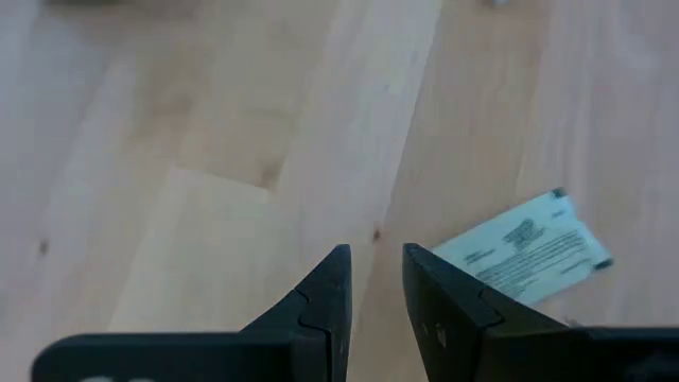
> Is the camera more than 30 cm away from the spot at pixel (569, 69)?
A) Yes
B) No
B
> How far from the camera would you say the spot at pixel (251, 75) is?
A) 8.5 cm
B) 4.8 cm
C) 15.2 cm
C
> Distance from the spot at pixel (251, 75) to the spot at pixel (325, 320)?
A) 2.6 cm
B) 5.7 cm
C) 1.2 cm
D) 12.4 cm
D
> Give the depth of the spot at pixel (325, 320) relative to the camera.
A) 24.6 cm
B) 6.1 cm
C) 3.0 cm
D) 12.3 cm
B
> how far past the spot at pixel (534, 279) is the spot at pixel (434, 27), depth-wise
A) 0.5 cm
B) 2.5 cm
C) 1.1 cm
B
